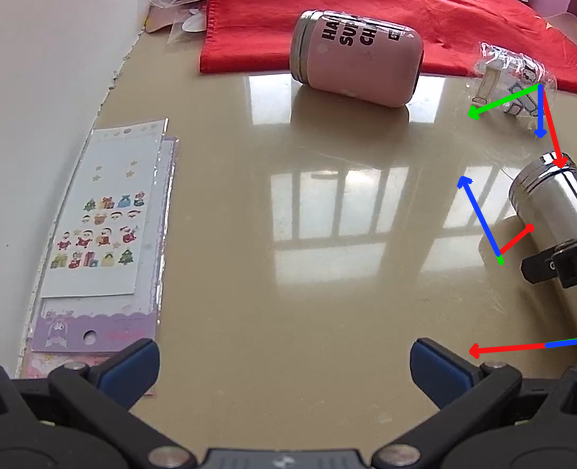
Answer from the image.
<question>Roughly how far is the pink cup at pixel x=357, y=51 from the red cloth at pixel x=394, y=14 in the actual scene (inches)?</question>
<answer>Around 9.4 inches.</answer>
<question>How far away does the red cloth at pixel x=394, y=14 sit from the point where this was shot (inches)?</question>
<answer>Around 18.9 inches.</answer>
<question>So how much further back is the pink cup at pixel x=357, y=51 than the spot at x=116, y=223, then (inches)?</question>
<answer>Around 1.7 inches.</answer>
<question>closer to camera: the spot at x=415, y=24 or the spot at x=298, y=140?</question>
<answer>The spot at x=298, y=140.</answer>
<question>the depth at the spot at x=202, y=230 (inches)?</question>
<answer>Around 10.8 inches.</answer>
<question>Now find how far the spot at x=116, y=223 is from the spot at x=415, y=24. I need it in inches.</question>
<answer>Around 18.2 inches.</answer>
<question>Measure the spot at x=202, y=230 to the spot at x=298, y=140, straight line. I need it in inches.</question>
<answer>Around 4.7 inches.</answer>
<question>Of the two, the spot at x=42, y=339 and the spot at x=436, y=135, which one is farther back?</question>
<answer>The spot at x=436, y=135.</answer>
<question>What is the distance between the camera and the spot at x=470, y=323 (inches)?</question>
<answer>Around 9.0 inches.</answer>
